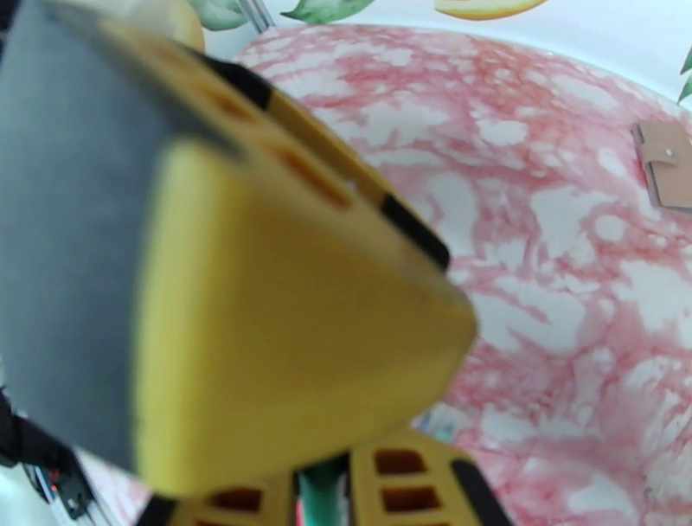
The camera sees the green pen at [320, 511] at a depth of 8.2 centimeters.
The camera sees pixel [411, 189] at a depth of 29.7 centimeters.
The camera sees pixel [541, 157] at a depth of 26.5 centimeters.
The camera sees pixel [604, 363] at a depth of 17.4 centimeters.
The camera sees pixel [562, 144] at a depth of 26.2 centimeters.
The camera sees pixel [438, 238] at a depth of 8.5 centimeters.
